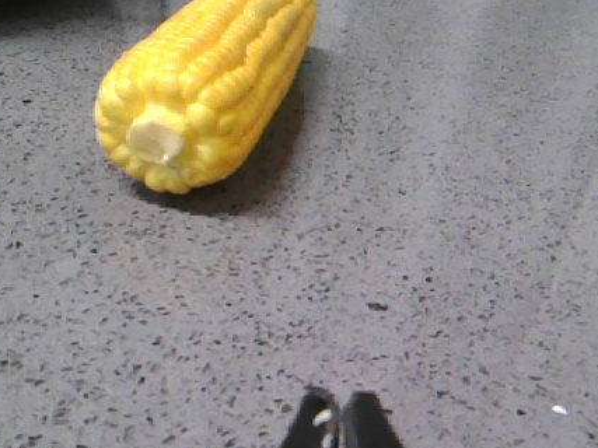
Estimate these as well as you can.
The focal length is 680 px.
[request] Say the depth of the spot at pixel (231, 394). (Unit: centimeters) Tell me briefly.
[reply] The distance between the lens and the spot at pixel (231, 394) is 16.7cm.
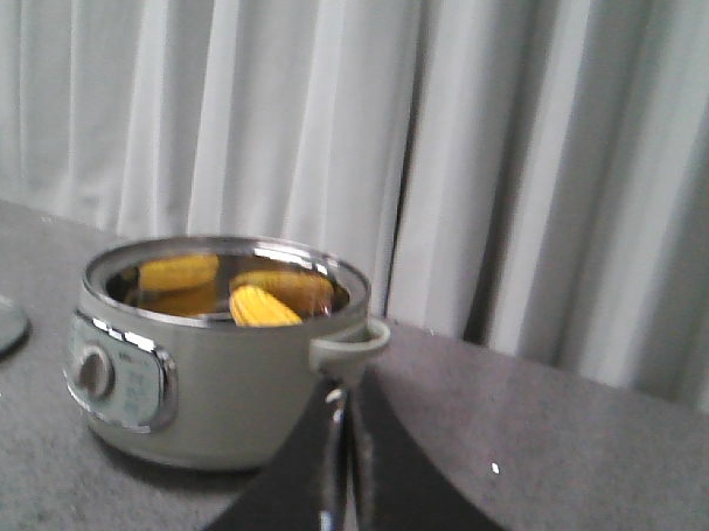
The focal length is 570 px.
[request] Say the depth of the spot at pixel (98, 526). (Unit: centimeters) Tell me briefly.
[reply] The distance between the lens and the spot at pixel (98, 526) is 38.0cm.
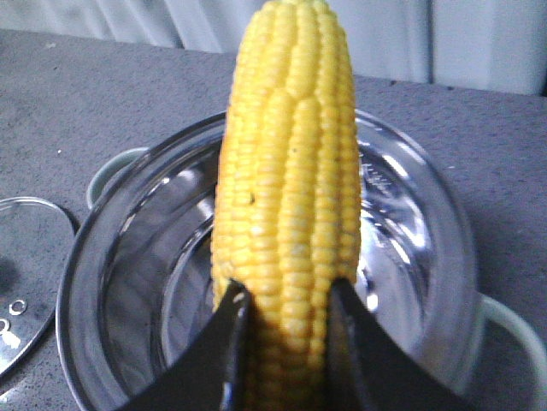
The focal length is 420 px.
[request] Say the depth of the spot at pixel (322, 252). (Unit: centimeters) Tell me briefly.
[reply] The distance between the lens and the spot at pixel (322, 252) is 10.3cm.
